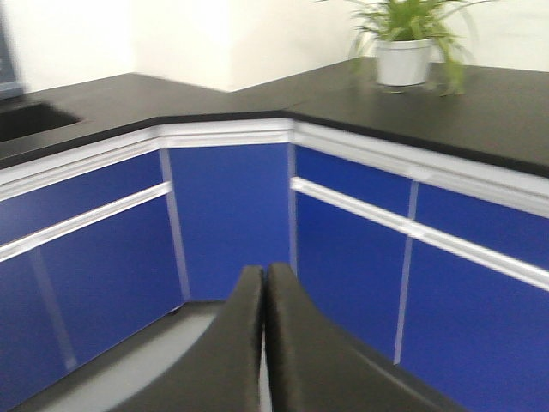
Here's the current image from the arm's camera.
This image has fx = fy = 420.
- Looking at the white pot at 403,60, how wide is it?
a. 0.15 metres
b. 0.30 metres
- a. 0.15 metres
